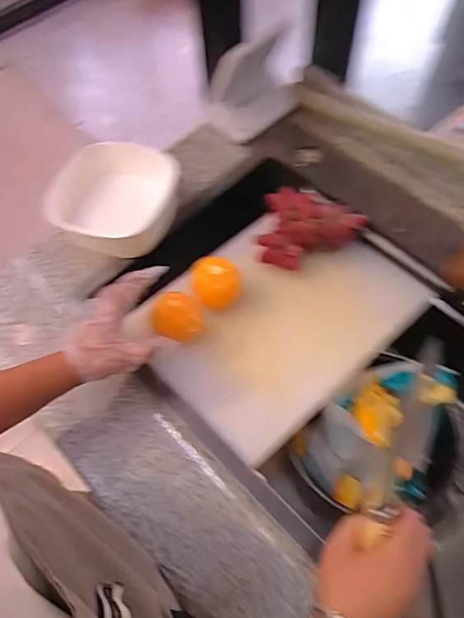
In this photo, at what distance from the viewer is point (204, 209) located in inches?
27.62

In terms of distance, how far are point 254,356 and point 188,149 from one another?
0.380 meters

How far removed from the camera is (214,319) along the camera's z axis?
0.590 m

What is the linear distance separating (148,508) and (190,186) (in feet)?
1.529

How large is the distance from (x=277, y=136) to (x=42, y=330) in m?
0.449

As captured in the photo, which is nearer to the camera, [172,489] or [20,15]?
[172,489]

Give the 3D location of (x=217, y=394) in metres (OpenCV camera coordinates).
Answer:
(-0.018, 0.107, 0.554)

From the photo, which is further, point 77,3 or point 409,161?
point 77,3

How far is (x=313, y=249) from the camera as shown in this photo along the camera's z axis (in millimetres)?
665

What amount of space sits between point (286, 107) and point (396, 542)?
63.9 cm

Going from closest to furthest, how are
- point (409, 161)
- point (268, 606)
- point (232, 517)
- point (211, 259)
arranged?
point (268, 606) → point (232, 517) → point (211, 259) → point (409, 161)

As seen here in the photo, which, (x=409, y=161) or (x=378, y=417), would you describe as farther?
(x=409, y=161)

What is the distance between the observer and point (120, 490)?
0.502 meters

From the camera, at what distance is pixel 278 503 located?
0.486 metres

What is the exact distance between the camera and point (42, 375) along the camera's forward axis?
479 mm

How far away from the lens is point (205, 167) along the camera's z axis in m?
0.748

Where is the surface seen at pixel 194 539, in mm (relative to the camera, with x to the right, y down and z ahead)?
(-40, 249, 469)

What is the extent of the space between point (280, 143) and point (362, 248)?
0.673ft

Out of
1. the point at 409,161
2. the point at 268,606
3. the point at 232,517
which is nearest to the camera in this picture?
the point at 268,606

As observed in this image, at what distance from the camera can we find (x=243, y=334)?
589mm

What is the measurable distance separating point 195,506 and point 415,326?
1.262ft

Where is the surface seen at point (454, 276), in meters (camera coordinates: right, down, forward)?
(0.282, -0.037, 0.600)

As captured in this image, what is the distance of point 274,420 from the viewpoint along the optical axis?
0.538 metres
